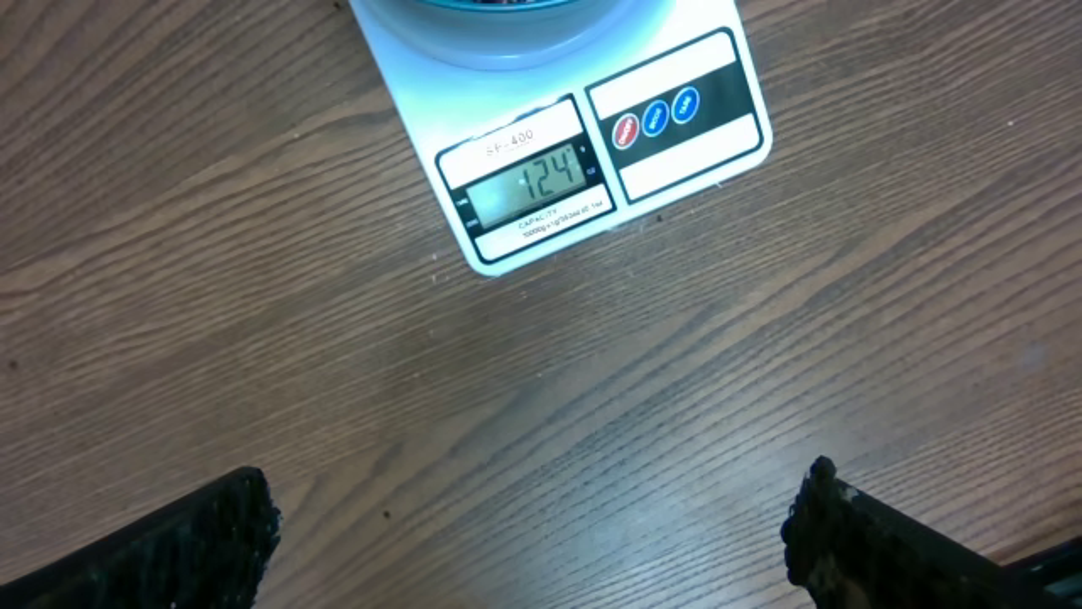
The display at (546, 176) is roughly 2 centimetres across.
